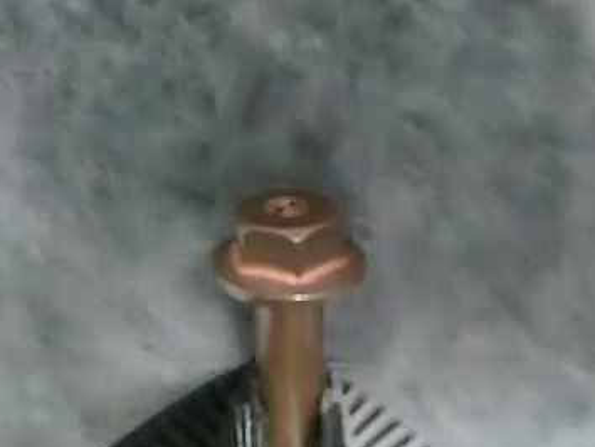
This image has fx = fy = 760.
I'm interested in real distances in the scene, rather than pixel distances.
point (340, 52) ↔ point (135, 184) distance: 4 cm.
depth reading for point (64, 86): 11 cm.
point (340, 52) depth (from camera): 11 cm.
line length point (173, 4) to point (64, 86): 2 cm.
